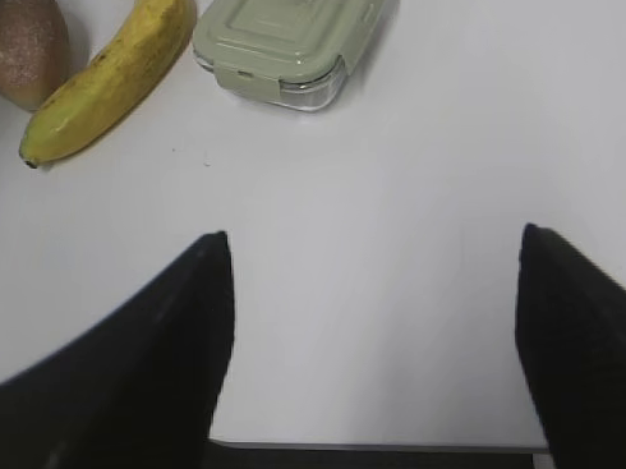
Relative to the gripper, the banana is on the left.
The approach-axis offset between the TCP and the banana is 27 cm.
